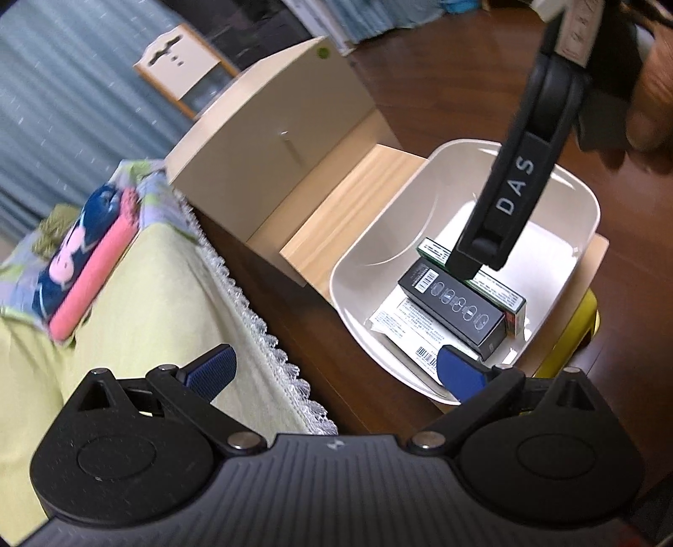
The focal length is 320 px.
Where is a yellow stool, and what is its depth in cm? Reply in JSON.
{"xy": [585, 322], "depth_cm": 32.5}
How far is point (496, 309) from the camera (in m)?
0.291
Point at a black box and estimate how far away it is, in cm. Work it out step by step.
Location: (440, 295)
Opposite edges: (440, 323), (469, 288)
Size in pixels = √((469 − 440)² + (323 − 288)²) = 45 px
True size ≈ 4.8 cm
Depth = focal length × true size / size in pixels = 320 × 4.8 / 45 = 34.1 cm
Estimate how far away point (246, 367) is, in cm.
47.1
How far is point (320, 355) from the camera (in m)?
0.724
